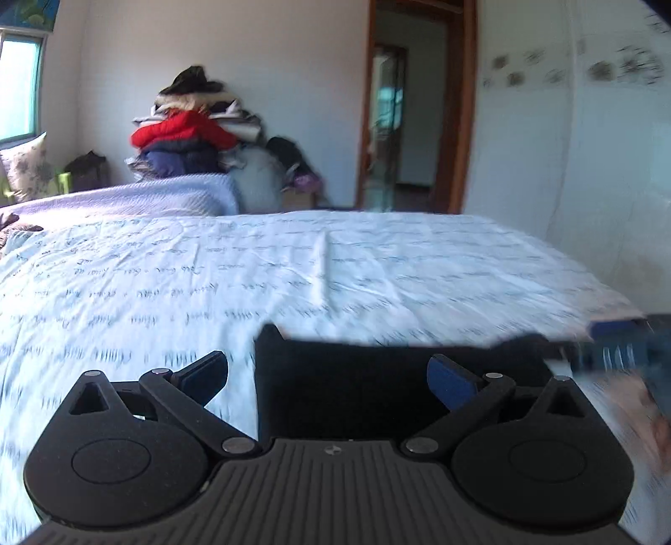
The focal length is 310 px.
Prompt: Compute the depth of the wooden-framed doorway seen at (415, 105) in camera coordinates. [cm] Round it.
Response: 356 cm

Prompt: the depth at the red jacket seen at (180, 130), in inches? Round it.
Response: 60 in

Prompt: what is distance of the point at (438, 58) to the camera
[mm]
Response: 3157 mm

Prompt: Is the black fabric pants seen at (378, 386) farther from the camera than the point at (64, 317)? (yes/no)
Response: No

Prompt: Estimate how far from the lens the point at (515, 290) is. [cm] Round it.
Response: 40 cm

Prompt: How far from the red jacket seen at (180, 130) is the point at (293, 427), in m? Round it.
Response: 1.87 m

